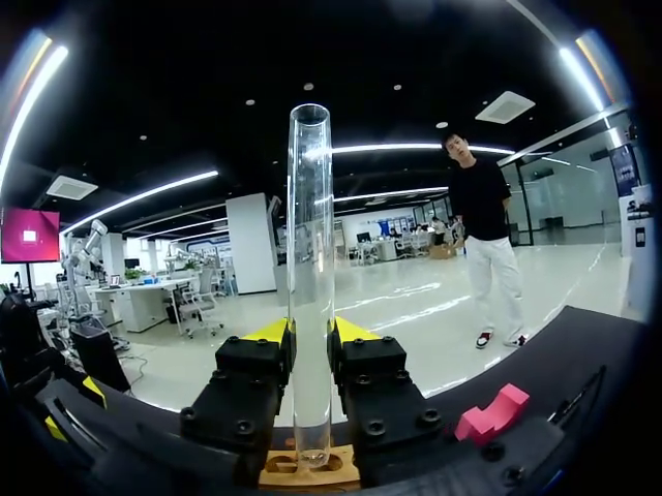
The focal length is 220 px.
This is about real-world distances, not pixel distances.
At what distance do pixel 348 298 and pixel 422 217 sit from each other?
3.724 meters

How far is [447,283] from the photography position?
10.433 ft

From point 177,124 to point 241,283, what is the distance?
3.769 metres

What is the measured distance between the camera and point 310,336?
0.105m

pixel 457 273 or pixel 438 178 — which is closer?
pixel 457 273

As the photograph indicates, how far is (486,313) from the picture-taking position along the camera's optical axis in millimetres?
1658

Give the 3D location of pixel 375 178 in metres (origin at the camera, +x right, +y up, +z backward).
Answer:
(1.397, 1.498, -4.979)

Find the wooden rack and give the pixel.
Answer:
[311, 468]

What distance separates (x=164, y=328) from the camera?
2.661 m

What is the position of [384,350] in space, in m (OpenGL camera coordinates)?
(0.028, -0.046, -0.080)

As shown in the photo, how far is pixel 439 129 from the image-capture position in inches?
124.65

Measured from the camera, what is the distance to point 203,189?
4.496 meters

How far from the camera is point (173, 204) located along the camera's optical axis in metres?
4.680

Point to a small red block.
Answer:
(495, 414)

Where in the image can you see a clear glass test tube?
(311, 259)

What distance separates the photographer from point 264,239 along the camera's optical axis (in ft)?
16.213

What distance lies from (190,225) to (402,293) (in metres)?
5.599

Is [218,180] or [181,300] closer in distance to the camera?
[181,300]

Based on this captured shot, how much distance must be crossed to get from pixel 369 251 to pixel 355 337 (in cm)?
570.2

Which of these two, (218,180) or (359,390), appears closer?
(359,390)
